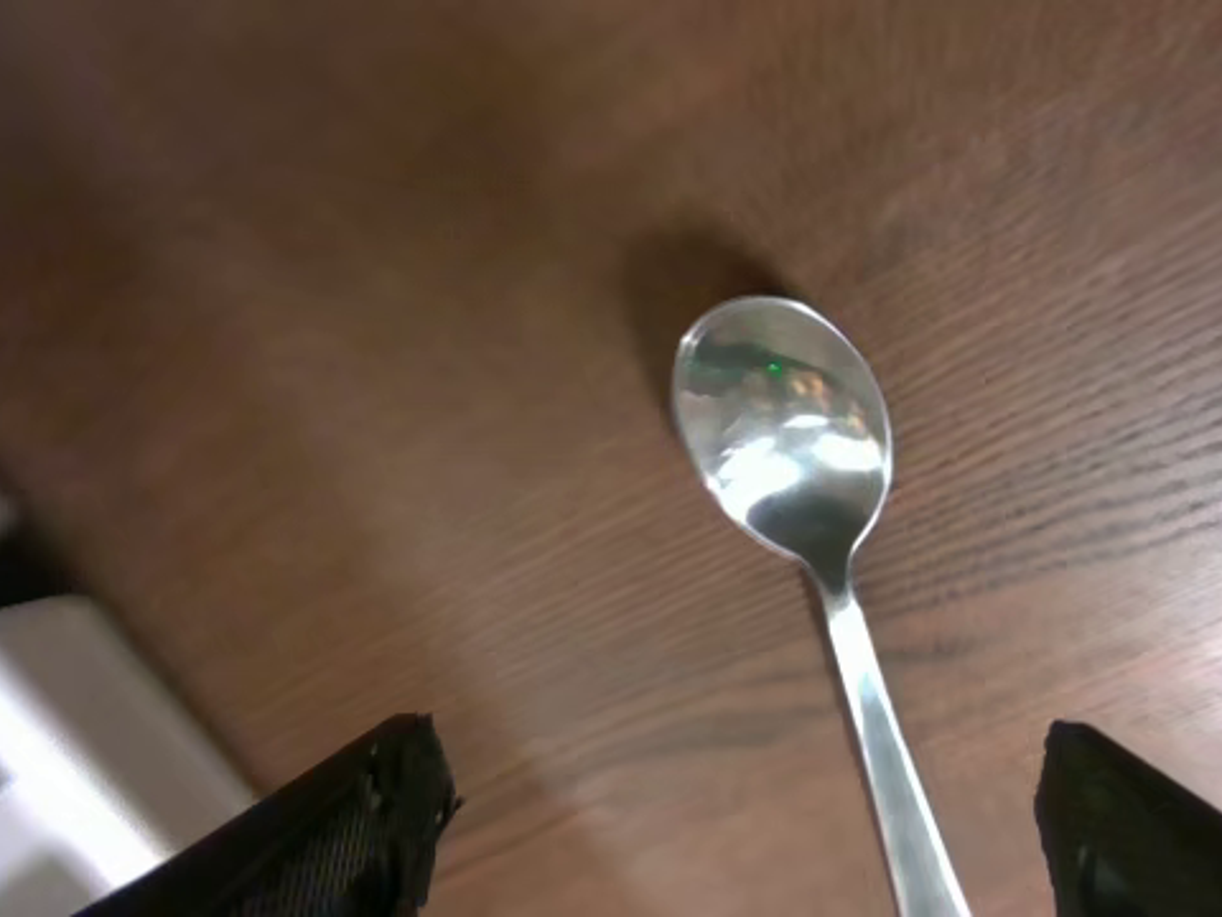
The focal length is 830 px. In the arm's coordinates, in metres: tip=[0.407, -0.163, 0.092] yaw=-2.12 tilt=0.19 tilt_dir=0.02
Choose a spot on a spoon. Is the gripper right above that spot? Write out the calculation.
Spoon: at (777, 396)
Where the gripper would land: (778, 508)
Gap right in the picture ≈ 0.000 m
Gap up in the picture ≈ 0.026 m
Picture right, in the arm's axes = (cos(yaw), sin(yaw)) = (cos(-2.12), sin(-2.12)) = (-0.522, -0.853)
Picture up, in the arm's axes = (-sin(yaw), cos(yaw)) = (0.853, -0.522)
Move = gap right * picture right + gap up * picture up = 0.000 * (-0.522, -0.853) + 0.026 * (0.853, -0.522) = (0.022, -0.014) m
Target = tip + move = (0.407, -0.163) + (0.022, -0.014) = (0.429, -0.177) m
Length of the move = sqrt(0.022^2 + (-0.014)^2) = 0.026 m
Lined up (within 0.02 m)? 0.026 >= 0.02, so no
